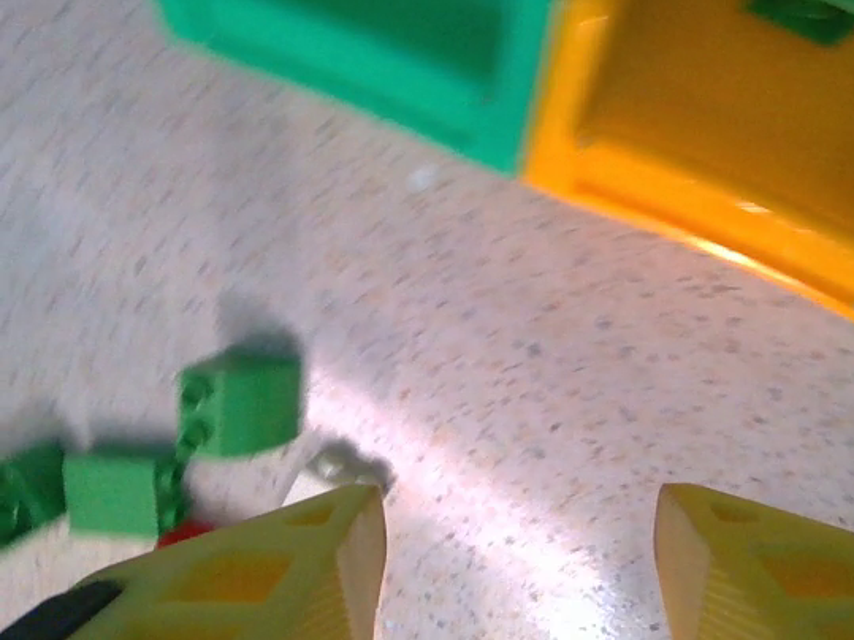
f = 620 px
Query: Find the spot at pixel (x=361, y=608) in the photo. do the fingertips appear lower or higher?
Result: higher
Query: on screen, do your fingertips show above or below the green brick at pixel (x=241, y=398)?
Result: below
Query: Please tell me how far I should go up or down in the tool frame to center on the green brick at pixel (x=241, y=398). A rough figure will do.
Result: 6 centimeters down
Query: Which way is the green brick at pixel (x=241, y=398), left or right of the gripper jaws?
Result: left
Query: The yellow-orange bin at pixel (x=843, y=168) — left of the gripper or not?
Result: no
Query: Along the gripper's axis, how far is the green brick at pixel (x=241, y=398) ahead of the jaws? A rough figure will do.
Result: 11 centimeters
